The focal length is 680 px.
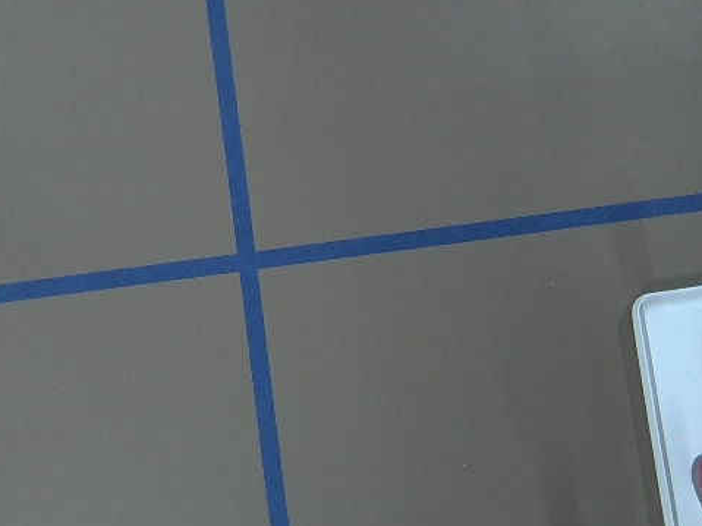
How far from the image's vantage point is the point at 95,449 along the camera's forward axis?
374 mm

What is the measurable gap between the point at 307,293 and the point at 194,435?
9.9 cm

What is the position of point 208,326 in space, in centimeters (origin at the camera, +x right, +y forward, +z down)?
(-7.8, 37.8, 3.5)

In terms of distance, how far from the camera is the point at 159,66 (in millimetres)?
381

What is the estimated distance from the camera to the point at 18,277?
0.38m

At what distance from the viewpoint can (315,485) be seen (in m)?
0.38

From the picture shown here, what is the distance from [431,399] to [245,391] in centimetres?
10.3

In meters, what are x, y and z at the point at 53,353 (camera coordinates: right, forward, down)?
(-0.162, 0.374, 0.049)

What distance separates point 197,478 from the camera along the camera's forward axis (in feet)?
1.23

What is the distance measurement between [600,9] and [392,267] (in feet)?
0.63

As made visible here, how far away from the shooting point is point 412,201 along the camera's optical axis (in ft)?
1.26

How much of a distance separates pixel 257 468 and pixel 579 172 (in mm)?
245

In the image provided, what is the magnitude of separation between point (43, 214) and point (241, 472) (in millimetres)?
178

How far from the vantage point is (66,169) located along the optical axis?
37.8cm

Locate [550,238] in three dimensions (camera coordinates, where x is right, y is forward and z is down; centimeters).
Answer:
(11.3, 38.6, -1.4)

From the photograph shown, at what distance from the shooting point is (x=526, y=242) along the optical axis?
1.263 ft

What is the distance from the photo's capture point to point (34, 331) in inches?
14.74

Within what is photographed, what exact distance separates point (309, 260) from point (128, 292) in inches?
3.98
